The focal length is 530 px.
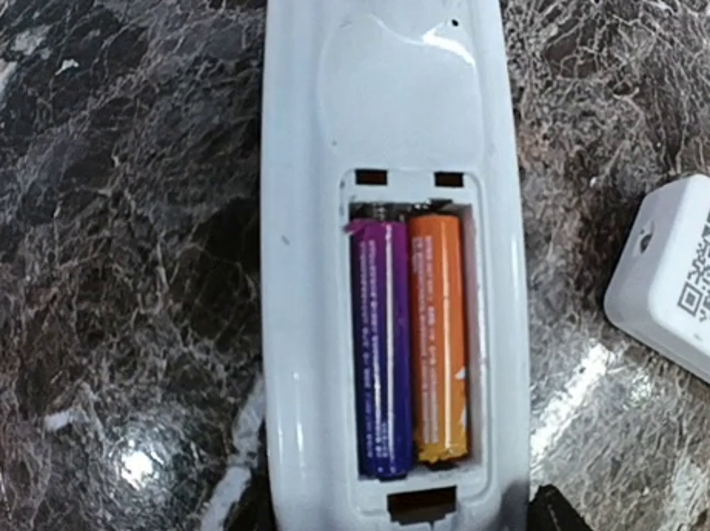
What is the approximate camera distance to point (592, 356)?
10.9 centimetres

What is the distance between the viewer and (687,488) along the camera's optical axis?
0.349ft

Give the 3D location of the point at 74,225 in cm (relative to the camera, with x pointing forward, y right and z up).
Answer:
(10.5, -6.2, 0.8)

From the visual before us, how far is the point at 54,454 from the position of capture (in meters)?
0.10

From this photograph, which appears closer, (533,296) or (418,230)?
(418,230)

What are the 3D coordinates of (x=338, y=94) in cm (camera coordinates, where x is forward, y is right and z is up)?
(8.8, -0.3, 2.9)

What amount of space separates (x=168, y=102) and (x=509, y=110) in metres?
0.07

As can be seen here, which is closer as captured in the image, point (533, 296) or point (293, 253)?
point (293, 253)

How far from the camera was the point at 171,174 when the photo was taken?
108 millimetres

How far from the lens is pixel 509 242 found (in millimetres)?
91

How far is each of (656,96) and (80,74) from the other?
145mm

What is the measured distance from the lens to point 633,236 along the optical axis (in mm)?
107

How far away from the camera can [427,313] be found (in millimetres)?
87

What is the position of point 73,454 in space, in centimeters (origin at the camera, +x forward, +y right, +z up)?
(10.0, -6.2, -4.2)

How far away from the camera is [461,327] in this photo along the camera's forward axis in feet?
0.29

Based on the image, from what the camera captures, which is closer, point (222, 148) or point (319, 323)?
point (319, 323)

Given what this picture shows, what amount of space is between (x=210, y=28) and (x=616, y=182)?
103 millimetres

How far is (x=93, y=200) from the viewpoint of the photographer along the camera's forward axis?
106 millimetres

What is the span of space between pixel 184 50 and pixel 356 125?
5.3 cm

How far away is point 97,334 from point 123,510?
38 mm

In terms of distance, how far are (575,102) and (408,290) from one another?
0.07 meters
